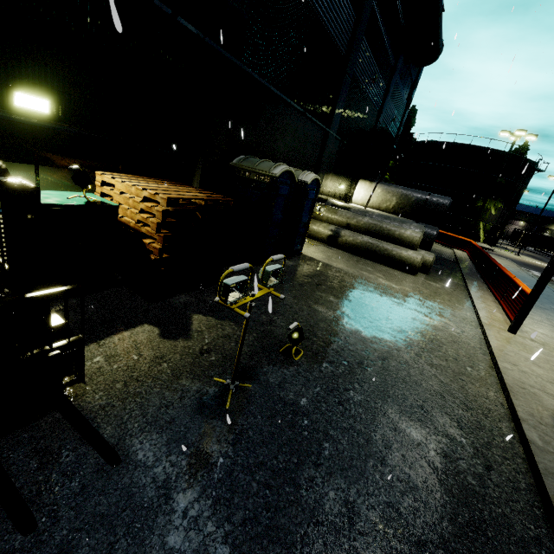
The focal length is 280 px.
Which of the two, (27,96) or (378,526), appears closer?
(378,526)

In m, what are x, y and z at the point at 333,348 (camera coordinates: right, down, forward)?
(1.06, 1.33, 5.17)

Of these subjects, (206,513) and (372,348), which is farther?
(372,348)

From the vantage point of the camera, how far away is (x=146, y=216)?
4793mm

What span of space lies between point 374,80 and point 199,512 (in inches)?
777

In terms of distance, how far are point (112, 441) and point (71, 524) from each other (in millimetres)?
666

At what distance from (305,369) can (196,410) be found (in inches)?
72.4

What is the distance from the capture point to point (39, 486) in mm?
2234

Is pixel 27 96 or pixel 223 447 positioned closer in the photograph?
pixel 223 447

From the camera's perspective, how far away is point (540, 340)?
782 centimetres

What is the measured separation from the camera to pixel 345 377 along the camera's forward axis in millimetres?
4449

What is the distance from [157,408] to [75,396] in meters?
0.89

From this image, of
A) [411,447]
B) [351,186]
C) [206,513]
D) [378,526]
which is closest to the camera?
[206,513]

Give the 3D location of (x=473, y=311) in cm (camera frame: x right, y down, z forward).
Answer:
(664, 116, 938)

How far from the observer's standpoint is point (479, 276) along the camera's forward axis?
1488 cm

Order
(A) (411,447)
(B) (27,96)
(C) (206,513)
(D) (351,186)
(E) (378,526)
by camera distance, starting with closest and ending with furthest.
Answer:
1. (C) (206,513)
2. (E) (378,526)
3. (A) (411,447)
4. (B) (27,96)
5. (D) (351,186)

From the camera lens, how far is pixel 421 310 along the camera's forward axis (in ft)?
27.0

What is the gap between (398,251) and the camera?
12.3 meters

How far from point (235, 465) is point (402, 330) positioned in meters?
5.21

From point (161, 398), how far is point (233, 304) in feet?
5.21

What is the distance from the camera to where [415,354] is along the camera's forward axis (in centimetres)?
569

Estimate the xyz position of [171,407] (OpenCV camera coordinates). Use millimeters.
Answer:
(-1215, 1505, 3199)

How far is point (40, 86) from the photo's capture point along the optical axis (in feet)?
14.6
